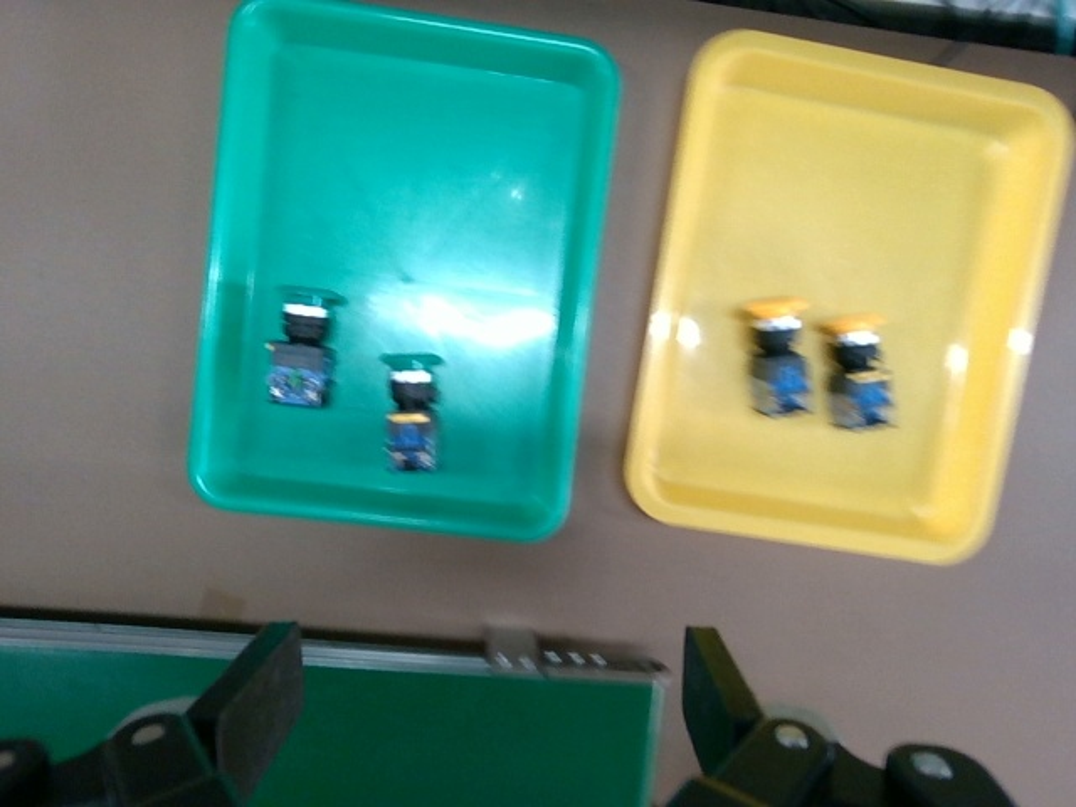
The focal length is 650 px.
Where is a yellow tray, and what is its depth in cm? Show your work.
Location: (875, 167)
Endpoints: (804, 545), (890, 58)
Size in pixels = √((890 − 804)² + (545 − 58)²) = 495 px
Actual size ≈ 33.8 cm
Depth = focal length × actual size / size in pixels = 650 × 33.8 / 495 = 44.4 cm
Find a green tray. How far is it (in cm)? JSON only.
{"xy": [404, 101], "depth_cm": 44.2}
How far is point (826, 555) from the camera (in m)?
0.48
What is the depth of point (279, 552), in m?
0.46
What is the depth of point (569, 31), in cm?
44.6
